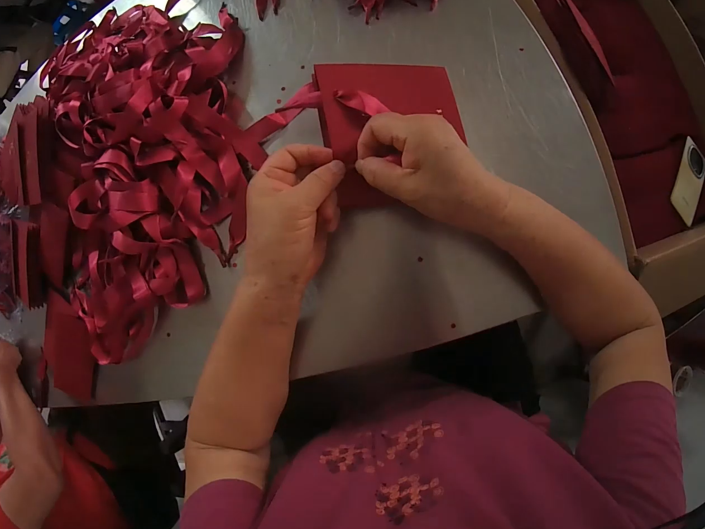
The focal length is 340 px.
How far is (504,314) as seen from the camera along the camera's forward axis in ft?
1.065

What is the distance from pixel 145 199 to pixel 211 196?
0.075 m

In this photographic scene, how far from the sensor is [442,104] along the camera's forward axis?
1.019 feet

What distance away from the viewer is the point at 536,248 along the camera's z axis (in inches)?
9.46

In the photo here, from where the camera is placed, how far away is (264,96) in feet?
1.144

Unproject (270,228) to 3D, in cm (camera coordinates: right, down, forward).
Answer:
(-6.1, -2.7, 25.2)

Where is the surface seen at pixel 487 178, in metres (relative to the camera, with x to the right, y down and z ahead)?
(0.101, -0.063, 0.235)

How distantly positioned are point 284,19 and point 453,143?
28.4cm

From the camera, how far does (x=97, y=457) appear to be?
0.516 meters

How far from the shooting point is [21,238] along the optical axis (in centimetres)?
34.7

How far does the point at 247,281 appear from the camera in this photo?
0.266m

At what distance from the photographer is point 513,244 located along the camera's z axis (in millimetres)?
244

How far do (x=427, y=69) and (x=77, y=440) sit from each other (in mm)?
924

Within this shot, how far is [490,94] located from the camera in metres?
0.313

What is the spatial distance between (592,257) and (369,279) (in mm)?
223

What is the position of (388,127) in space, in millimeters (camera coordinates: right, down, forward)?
(28, -100, 238)
